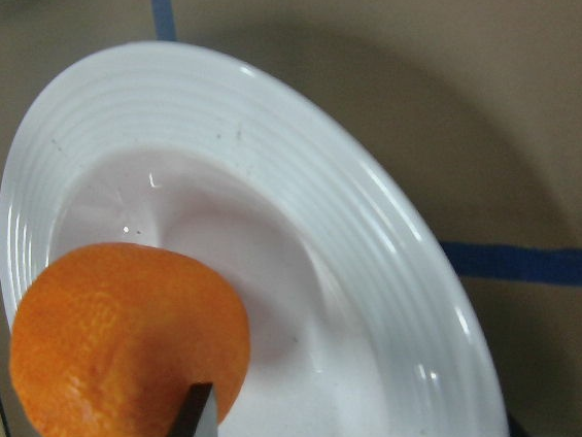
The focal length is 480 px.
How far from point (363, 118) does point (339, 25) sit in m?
0.03

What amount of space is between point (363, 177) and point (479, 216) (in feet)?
0.13

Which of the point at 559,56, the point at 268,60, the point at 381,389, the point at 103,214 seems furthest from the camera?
the point at 103,214

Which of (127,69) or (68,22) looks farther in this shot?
(68,22)

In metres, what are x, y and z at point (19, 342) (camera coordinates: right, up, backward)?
(-0.079, -0.036, -0.139)

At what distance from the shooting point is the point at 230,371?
155mm

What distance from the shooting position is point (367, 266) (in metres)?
0.12

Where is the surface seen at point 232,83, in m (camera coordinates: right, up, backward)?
(-0.015, 0.035, -0.126)

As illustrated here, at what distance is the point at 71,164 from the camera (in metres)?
0.18

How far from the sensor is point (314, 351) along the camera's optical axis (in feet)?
0.54

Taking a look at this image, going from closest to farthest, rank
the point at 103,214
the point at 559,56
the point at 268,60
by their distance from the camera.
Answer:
1. the point at 559,56
2. the point at 268,60
3. the point at 103,214

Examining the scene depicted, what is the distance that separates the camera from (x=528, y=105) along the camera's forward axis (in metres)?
0.12

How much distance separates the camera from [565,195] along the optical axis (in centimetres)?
11.6

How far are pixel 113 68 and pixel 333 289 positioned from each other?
0.10 meters

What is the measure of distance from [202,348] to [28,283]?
11.6cm

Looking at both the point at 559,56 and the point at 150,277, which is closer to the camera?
the point at 559,56

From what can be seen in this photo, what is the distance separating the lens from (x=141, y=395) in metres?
0.13

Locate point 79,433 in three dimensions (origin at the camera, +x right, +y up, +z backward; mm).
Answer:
(-56, -57, -128)

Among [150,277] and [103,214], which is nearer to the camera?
[150,277]

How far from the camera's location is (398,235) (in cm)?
10.8

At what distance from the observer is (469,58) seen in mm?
121

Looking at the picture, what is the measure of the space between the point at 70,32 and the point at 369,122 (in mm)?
145

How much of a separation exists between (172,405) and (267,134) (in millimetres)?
79
